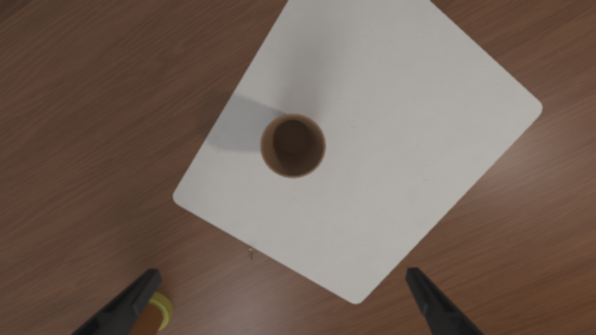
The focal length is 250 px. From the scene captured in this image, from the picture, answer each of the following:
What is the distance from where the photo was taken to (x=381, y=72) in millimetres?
385

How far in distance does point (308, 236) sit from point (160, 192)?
0.280m

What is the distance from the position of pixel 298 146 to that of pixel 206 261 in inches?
11.44

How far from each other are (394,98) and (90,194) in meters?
0.548

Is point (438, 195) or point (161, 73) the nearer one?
point (161, 73)

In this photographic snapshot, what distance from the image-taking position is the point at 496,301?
0.523 metres

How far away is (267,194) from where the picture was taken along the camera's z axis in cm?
44.1

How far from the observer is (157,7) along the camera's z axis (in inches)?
13.94

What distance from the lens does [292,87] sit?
0.389m

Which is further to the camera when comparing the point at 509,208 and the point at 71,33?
the point at 509,208

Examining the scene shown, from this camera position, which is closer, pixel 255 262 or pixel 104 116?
pixel 104 116

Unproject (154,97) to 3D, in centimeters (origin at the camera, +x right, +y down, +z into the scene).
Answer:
(-22.8, -11.1, 39.0)

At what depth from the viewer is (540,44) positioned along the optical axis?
1.238ft

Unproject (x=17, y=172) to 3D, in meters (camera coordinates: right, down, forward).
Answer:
(-0.481, 0.009, 0.422)

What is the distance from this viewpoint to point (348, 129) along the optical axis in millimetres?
410

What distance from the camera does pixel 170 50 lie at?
371 mm

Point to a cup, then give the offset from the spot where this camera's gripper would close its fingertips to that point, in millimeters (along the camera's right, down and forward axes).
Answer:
(292, 145), offset (-2, -83, 305)

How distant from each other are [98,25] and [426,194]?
592 millimetres
